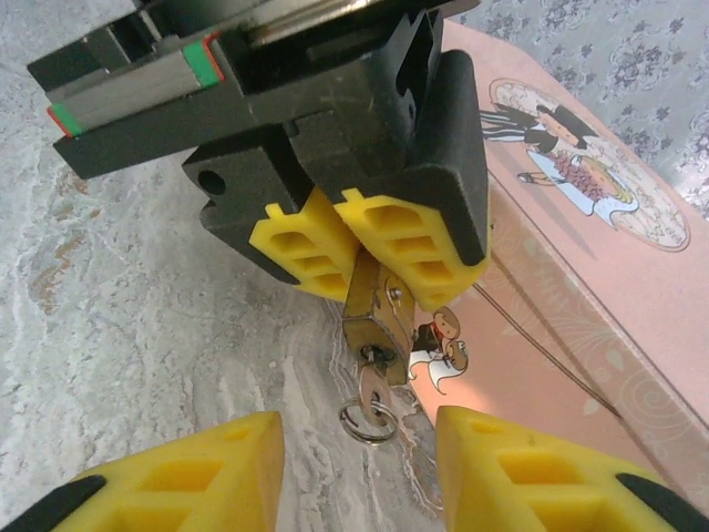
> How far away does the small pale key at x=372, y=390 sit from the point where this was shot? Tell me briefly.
Maybe 10.2 cm.
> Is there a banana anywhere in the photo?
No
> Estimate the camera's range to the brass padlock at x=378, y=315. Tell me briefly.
Looks like 9.8 cm.
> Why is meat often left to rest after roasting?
Resting helps the meat keep its juices when it is cut.
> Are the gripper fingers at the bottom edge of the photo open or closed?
Open
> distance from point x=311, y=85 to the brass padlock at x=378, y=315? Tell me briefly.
It's about 5.2 cm.
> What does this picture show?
A black gripper with yellow fingertips holds a small lock with a key in it, beside a pink box decorated with cartoon couples, while another pair of yellow fingers reaches in from the bottom edge.
